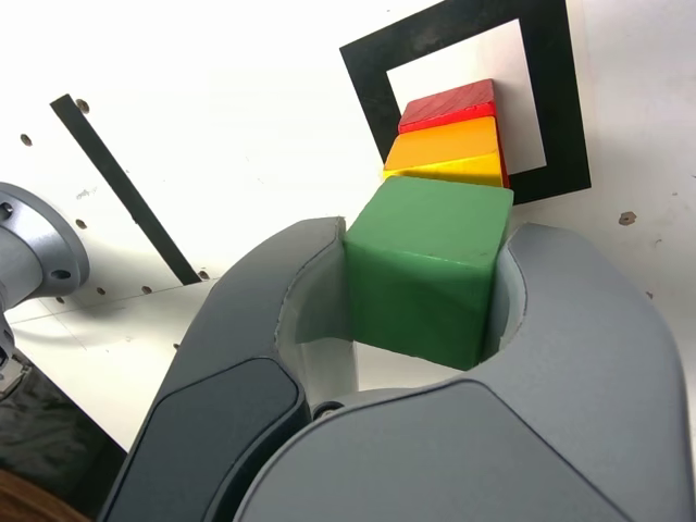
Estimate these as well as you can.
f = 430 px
camera range to the yellow cube seen at <452, 150> (centimeters) = 14.6
more distant of the green cube seen at <431, 268> / the spot at pixel <587, 235> = spot at pixel <587, 235>
farther target (the spot at pixel <661, 263>, the red cube seen at <452, 107>) = spot at pixel <661, 263>
Euclidean the yellow cube seen at <452, 150>–the red cube seen at <452, 107> (centimeters) = 4.1
real distance the spot at pixel <661, 263> to the green cube seen at <431, 268> (centimeters) = 19.4
estimated depth of the spot at pixel <419, 200> (centimeters) = 12.3
front-most of the spot at pixel <40, 409>, the spot at pixel <134, 161> = spot at pixel <134, 161>
